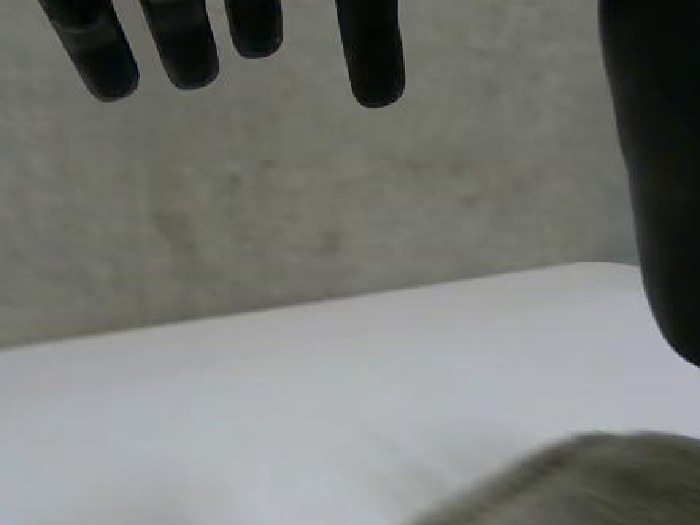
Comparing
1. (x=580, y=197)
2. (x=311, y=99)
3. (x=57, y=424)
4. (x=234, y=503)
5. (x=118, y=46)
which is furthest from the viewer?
(x=580, y=197)

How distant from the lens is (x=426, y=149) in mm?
784

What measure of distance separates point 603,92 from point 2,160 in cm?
78.0

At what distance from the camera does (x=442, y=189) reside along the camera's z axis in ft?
2.64

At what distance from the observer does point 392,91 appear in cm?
14.7

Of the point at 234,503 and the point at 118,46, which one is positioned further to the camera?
the point at 234,503

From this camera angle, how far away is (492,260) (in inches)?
33.70

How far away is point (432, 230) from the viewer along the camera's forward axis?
2.652 feet

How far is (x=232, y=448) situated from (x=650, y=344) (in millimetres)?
379

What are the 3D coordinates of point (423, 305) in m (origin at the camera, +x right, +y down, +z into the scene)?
(0.085, 0.049, 0.722)

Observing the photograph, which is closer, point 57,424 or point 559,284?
point 57,424

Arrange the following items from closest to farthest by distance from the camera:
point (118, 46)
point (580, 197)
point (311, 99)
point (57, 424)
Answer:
point (118, 46)
point (57, 424)
point (311, 99)
point (580, 197)

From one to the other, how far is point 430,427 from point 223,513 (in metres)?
0.15

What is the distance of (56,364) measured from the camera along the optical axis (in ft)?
1.87

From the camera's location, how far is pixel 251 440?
40.4 centimetres

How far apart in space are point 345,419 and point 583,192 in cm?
62.9

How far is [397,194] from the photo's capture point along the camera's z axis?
77.8 cm

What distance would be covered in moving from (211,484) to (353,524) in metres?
0.09

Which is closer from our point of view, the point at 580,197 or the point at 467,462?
the point at 467,462

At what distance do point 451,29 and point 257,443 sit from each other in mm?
581

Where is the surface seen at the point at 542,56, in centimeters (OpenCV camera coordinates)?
(26.4, -28.3, 83.5)

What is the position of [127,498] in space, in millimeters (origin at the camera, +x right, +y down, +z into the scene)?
(-120, 128, 345)

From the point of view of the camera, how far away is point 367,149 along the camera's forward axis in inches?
29.51
